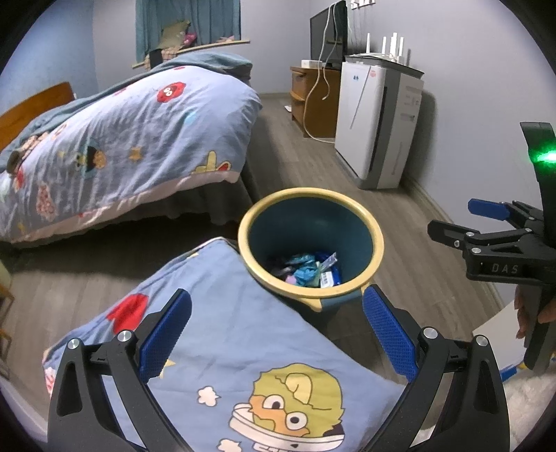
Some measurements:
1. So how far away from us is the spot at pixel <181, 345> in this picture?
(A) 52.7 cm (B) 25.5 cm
(B) 25.5 cm
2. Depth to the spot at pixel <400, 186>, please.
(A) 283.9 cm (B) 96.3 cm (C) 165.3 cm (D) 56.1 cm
(B) 96.3 cm
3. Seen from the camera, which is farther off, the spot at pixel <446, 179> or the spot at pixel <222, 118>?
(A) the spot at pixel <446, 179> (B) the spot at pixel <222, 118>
(A) the spot at pixel <446, 179>
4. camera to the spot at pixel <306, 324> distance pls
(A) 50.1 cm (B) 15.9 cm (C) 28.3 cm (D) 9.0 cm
(C) 28.3 cm
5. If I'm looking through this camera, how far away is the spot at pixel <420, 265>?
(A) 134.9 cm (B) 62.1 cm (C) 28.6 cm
(B) 62.1 cm
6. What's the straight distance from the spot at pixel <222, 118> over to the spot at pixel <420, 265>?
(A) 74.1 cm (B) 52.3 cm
(A) 74.1 cm
